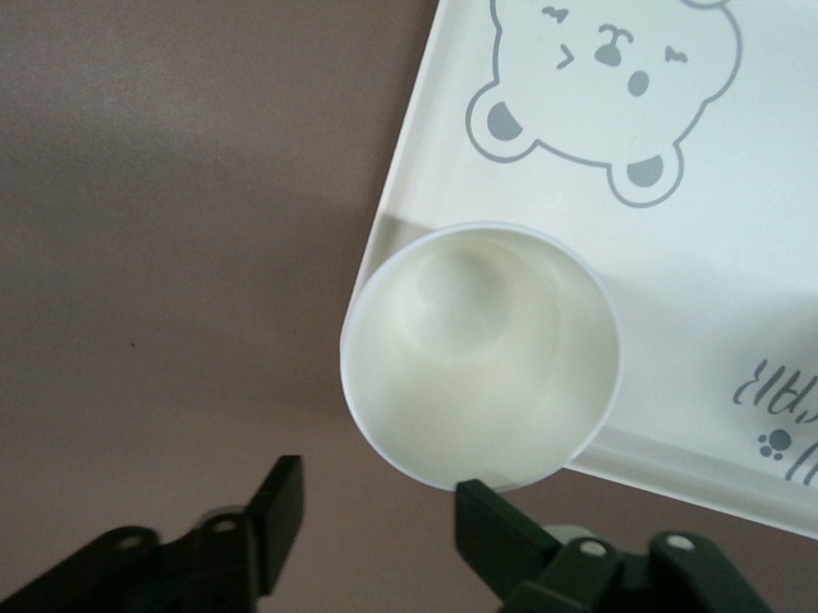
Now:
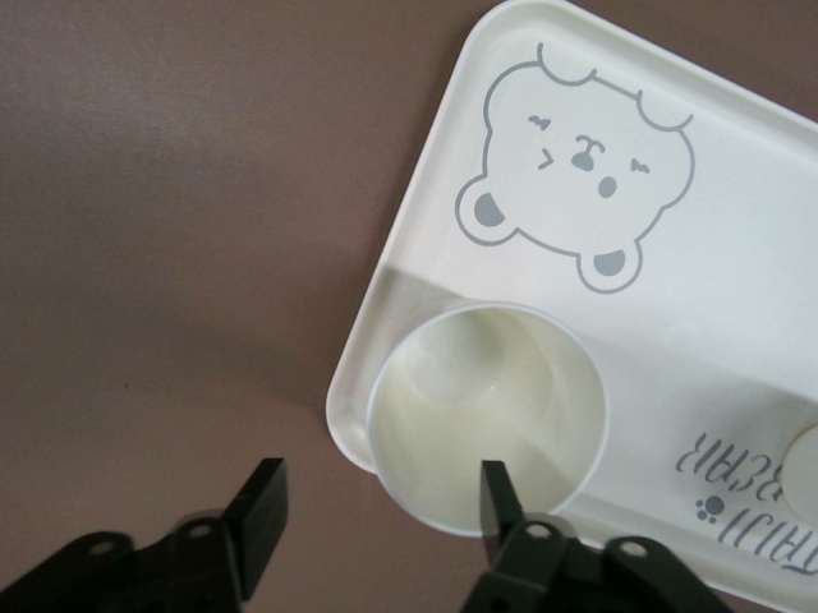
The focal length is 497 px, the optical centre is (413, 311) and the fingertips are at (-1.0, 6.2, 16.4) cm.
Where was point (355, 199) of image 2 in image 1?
[353, 125]
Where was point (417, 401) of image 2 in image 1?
[418, 357]
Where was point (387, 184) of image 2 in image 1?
[388, 101]
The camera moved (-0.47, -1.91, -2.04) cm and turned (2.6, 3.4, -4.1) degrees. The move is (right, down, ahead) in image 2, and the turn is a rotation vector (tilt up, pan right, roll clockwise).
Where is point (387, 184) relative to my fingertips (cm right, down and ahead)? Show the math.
Same point in image 1: (388, 101)
Lens distortion: small
Without the rotation = (388, 101) rotated by (-2.6, -3.4, 4.1) degrees = (373, 124)
Parallax in y = 124 - 184 = -60 px
Pixels from centre = 124 - 311 = -187 px
Depth = (focal length * move down - pixels from centre * move ahead) / parallax = (497 * (-1.91) - (-187) * (-2.04)) / (-60) = (-949.27 - 381.48) / (-60) = -1330.75 / (-60) = 22.2 cm
Right of the camera = (x - centre x) * depth / focal length = (387 - 413) * 22.2 / 497 = -1.2 cm
Down from the camera = (y - centre y) * depth / focal length = (184 - 311) * 22.2 / 497 = -5.7 cm
From the fingertips = (right, down, depth) - fingertips = (-1.2, -5.7, 22.2) - (-1.0, 6.2, 16.4) = (-0.2, -11.9, 5.8) cm
Is that point where the fingertips would close? no
